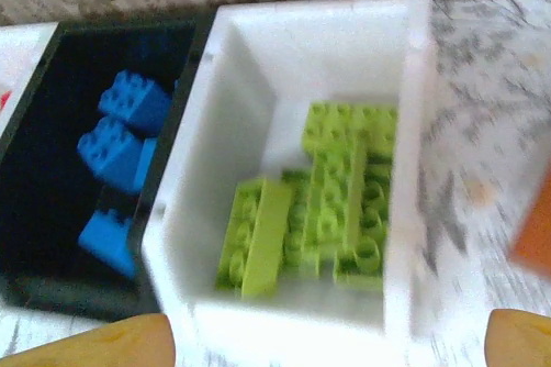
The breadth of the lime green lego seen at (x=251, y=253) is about 3.2cm.
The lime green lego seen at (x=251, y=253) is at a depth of 21.9cm.
